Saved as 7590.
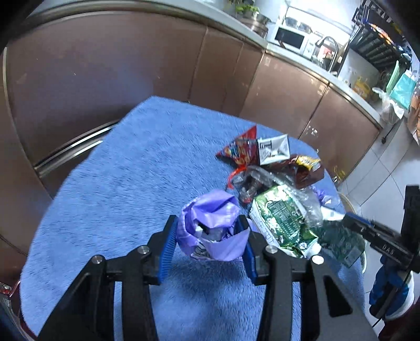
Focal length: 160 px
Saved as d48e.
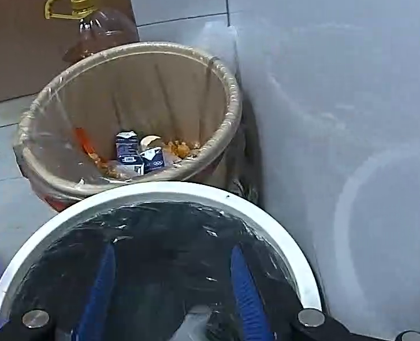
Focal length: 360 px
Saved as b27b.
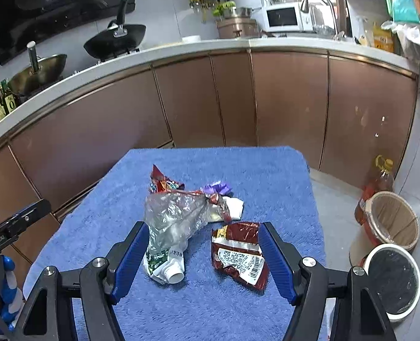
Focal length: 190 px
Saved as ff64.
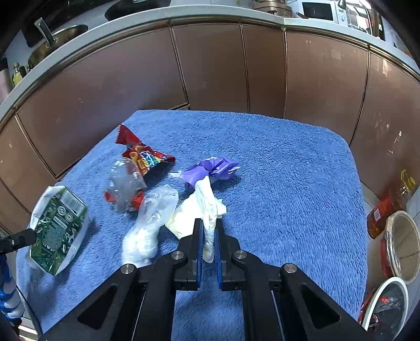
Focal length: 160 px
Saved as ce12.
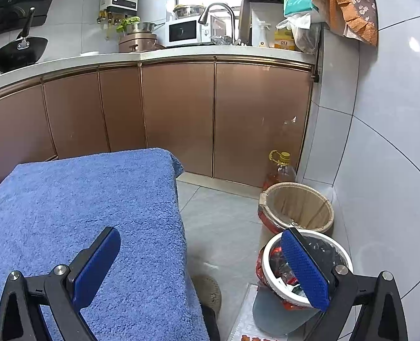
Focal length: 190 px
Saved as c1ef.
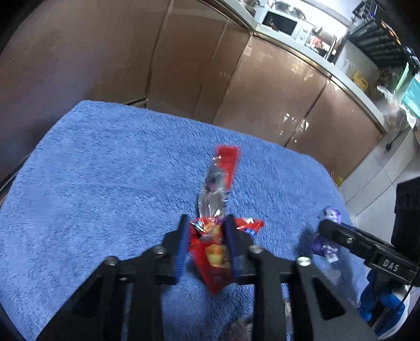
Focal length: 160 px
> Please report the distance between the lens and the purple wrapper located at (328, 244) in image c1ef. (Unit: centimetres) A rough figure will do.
~13 cm
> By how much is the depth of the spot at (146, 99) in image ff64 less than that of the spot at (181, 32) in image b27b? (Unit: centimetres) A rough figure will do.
67 cm
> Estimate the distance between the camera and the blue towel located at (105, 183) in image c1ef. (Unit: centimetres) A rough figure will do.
~14 cm
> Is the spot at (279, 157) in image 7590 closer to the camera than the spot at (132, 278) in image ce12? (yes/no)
no
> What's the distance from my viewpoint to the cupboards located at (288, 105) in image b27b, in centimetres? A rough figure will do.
~91 cm
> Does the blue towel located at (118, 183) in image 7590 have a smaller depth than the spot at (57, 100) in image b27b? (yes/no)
yes
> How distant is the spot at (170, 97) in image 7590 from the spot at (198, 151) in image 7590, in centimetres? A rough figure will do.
~31 cm
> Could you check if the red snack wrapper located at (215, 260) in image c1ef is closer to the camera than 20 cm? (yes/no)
yes
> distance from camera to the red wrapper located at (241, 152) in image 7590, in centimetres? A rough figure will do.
~27 cm
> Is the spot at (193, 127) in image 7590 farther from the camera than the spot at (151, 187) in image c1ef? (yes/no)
yes
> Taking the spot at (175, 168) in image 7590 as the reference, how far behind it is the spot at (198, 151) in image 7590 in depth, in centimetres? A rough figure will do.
~4 cm
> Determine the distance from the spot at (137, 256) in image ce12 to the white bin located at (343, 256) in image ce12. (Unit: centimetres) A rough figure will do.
~49 cm
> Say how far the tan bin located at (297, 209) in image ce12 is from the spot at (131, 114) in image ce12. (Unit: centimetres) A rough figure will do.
~98 cm
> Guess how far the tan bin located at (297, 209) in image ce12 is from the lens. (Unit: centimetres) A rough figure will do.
~76 cm
